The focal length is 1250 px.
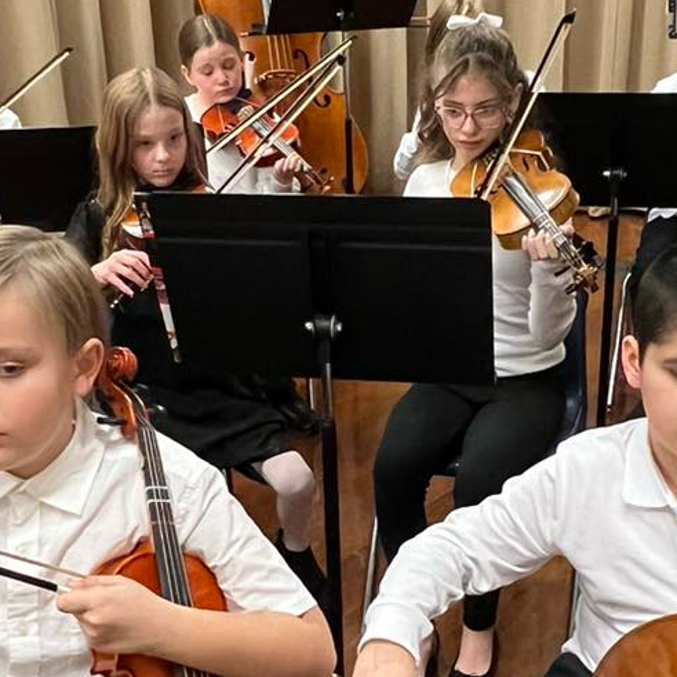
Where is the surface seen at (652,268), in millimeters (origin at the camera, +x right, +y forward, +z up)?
(419, 1667, 93)

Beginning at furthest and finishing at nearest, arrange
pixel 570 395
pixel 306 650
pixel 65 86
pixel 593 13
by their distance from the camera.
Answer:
pixel 593 13 → pixel 65 86 → pixel 570 395 → pixel 306 650

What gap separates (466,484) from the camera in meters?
2.45

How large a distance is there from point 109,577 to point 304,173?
2272 mm

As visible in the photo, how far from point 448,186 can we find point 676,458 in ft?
4.01

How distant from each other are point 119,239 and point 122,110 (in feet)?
0.88

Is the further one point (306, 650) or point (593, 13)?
point (593, 13)

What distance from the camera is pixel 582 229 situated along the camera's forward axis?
5573 mm

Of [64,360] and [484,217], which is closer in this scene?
[64,360]

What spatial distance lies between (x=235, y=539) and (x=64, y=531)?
0.20 meters

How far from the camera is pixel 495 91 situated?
267 cm

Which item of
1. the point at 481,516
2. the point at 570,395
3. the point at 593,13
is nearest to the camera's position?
the point at 481,516

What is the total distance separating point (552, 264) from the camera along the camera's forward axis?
8.45 feet

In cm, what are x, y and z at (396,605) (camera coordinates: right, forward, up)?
(7, 151, -33)

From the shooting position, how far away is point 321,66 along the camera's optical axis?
122 inches

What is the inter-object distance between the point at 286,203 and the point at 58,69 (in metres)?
3.14

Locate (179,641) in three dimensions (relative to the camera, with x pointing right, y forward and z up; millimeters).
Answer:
(-170, 1328, -325)

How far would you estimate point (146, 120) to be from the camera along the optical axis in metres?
2.67

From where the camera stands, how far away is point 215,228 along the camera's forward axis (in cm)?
194

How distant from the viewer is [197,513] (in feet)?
4.94

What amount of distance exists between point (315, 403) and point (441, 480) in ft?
1.85

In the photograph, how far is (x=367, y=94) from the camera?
236 inches

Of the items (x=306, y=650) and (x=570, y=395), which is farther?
(x=570, y=395)
